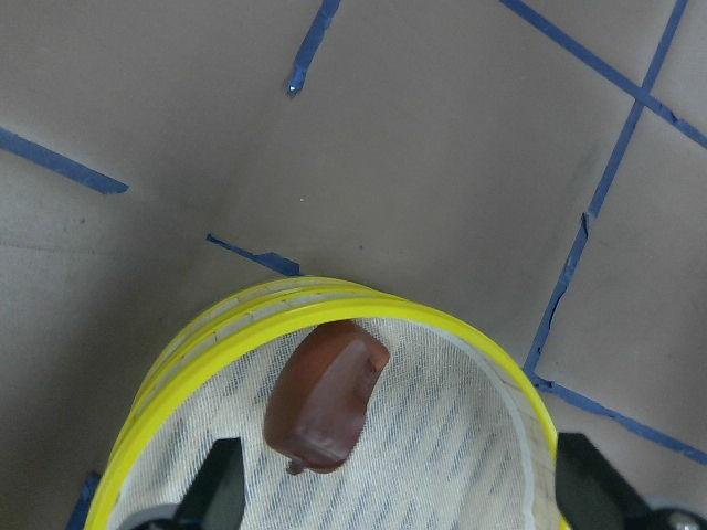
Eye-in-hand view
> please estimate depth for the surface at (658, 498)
Close to 16.8 in.
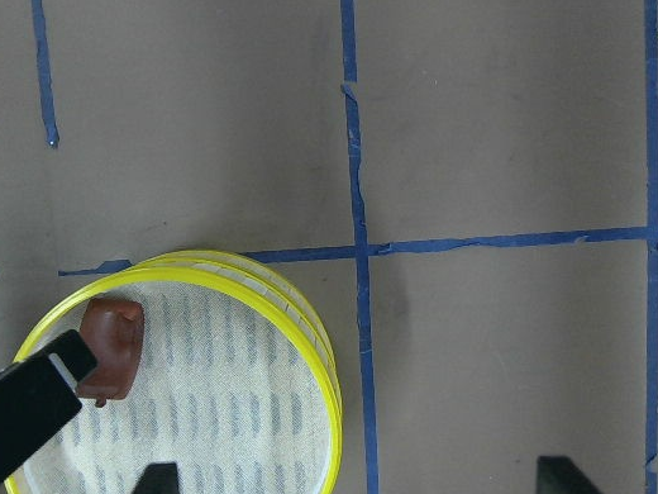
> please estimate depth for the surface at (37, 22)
Close to 18.0 in.
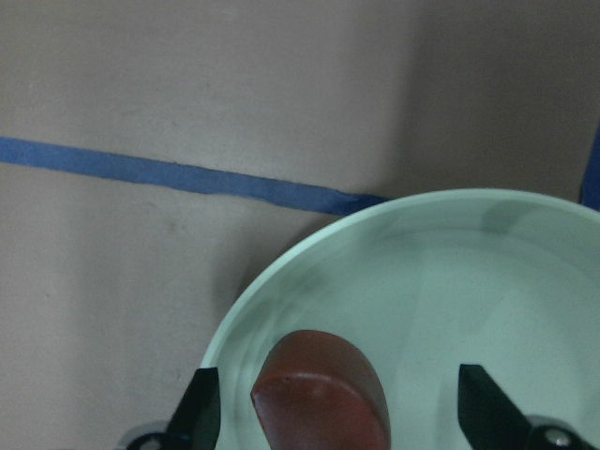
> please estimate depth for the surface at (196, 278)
Close to 7.0 in.
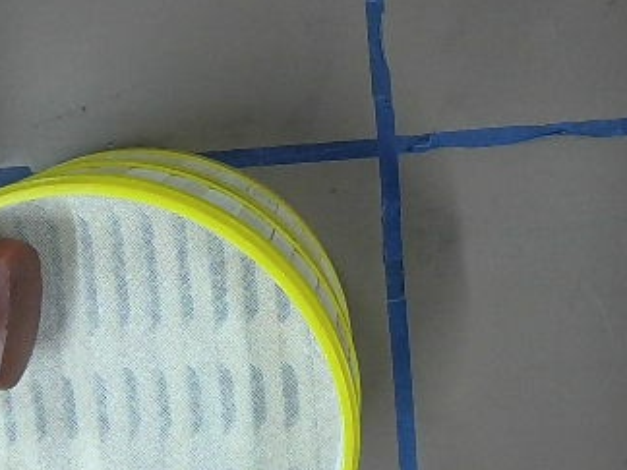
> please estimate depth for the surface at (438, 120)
Close to 18.6 in.
